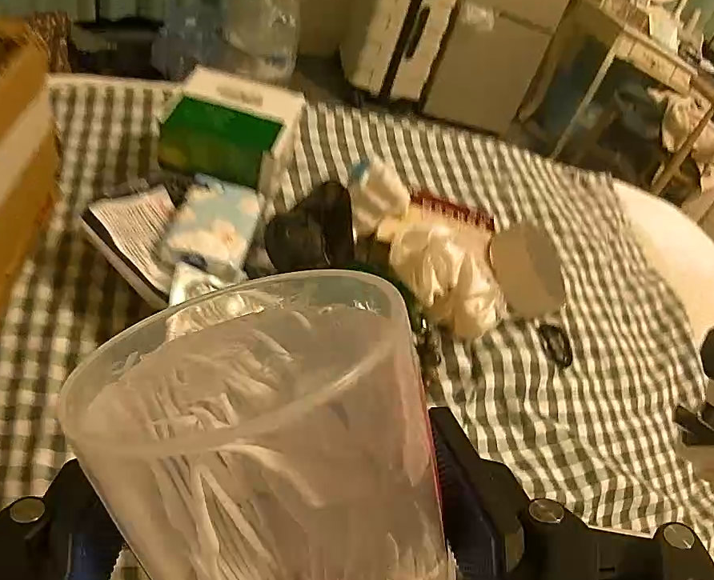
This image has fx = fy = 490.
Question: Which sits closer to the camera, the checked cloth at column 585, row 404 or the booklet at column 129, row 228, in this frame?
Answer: The booklet

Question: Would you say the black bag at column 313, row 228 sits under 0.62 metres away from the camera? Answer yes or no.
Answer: Yes

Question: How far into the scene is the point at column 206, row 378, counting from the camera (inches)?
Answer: 3.6 inches

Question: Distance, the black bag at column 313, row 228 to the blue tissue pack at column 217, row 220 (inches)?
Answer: 2.6 inches

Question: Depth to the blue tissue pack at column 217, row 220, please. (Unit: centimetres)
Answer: 30.5 centimetres

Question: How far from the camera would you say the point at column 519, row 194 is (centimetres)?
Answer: 49.9 centimetres

